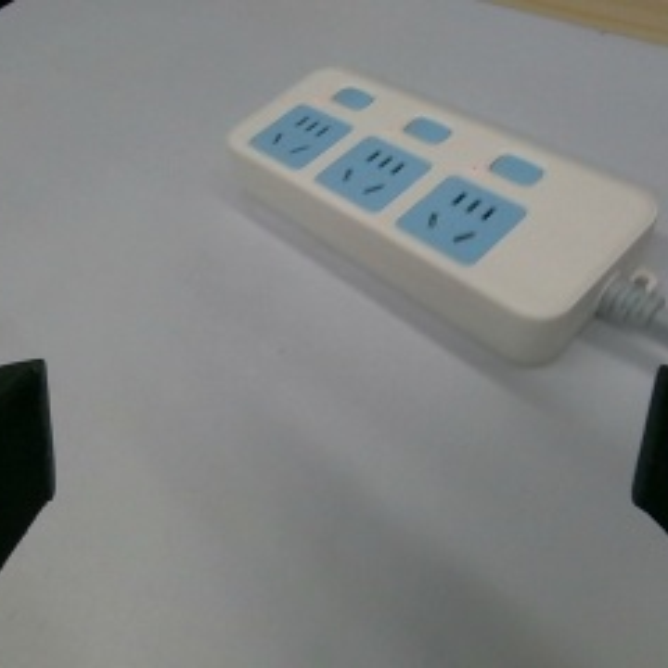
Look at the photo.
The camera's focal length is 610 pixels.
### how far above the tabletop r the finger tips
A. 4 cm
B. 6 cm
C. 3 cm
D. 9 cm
D

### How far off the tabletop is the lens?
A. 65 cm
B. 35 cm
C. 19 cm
C

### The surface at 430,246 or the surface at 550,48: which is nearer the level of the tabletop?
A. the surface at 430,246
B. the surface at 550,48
B

